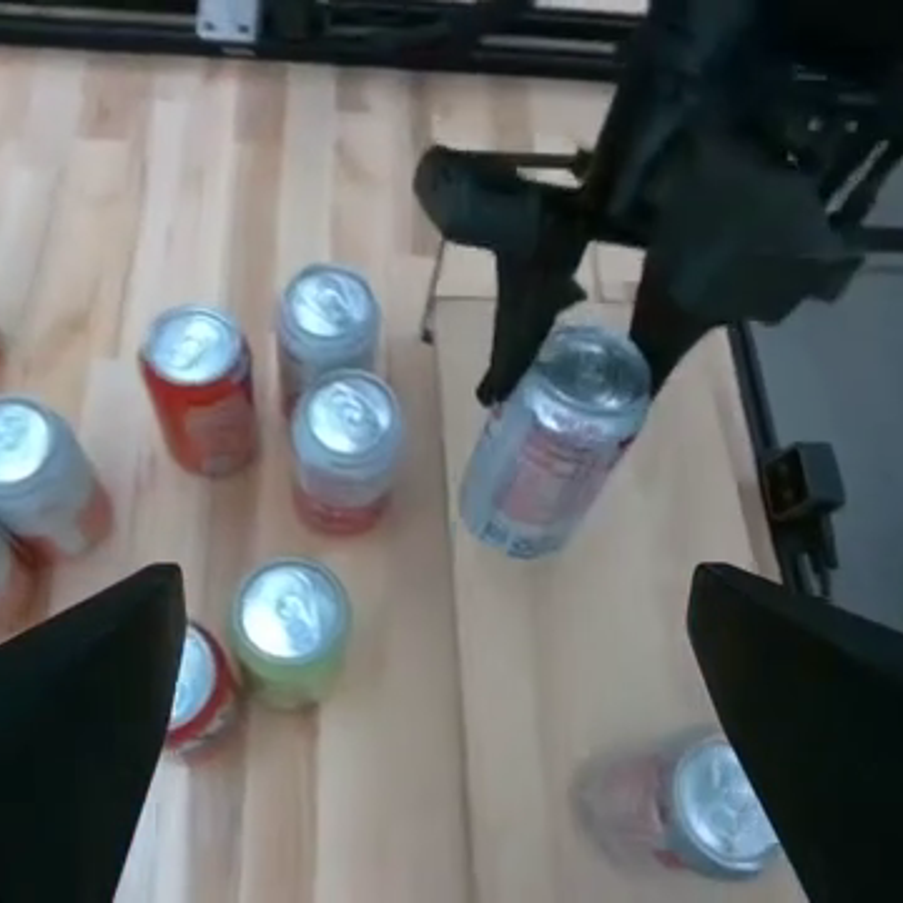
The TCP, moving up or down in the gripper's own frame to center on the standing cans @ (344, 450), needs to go 9cm down.
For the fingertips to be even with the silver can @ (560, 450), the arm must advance 24cm.
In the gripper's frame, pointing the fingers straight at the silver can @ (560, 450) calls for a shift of 7cm right and 6cm down.
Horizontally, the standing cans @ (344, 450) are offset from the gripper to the left.
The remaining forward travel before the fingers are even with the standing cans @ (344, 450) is 33cm.
